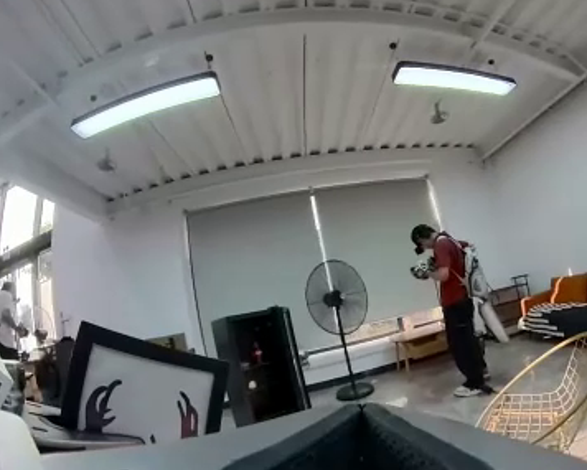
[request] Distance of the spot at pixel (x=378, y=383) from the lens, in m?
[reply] Approximately 2.268 meters
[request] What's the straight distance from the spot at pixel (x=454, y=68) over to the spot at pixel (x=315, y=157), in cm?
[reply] Approximately 198.0 centimeters
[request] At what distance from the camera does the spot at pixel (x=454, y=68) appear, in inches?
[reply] Approximately 59.9 inches
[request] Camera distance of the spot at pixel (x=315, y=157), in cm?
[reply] Approximately 328.0 centimeters
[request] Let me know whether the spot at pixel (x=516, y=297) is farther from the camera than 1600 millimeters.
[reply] Yep
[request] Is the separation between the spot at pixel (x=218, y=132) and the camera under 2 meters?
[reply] Nope
